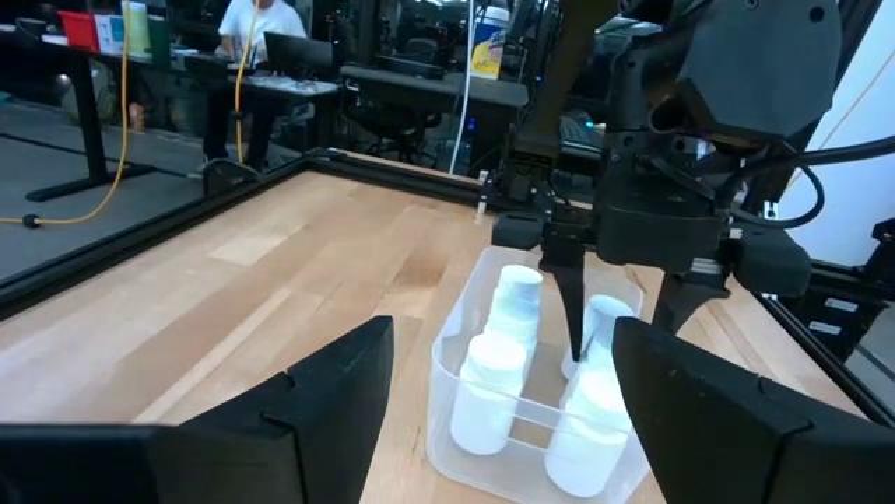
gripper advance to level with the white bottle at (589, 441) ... 97 mm
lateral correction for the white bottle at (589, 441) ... right
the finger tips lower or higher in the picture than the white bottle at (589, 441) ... higher
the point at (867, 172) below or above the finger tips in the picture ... above
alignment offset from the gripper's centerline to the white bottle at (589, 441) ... 63 mm to the right, 121 mm down
